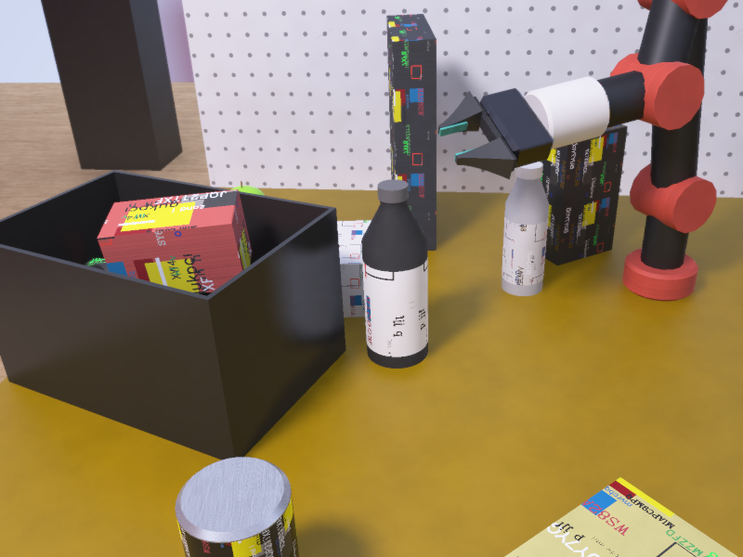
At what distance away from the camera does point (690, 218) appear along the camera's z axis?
82.6 centimetres

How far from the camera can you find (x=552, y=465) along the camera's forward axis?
63.6 cm

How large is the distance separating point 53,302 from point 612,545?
520 millimetres

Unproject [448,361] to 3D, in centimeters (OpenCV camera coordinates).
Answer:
(8.2, 8.9, 78.0)

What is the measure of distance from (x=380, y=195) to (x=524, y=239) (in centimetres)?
23.2

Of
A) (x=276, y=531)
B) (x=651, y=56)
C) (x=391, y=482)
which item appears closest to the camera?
(x=276, y=531)

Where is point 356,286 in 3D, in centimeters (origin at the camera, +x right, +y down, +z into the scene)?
(-1.8, 0.9, 84.7)

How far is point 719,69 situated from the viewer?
1.137m

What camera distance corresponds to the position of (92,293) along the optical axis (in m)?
0.640

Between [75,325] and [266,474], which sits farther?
[75,325]

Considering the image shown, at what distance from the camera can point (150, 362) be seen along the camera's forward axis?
2.114 ft

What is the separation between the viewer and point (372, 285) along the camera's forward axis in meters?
0.736

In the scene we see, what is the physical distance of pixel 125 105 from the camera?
3.587 metres

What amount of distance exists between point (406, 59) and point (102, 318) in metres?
0.479

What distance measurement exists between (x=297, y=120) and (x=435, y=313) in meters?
0.562

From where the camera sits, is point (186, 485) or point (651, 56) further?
point (651, 56)

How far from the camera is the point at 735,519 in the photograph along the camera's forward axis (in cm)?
57.5
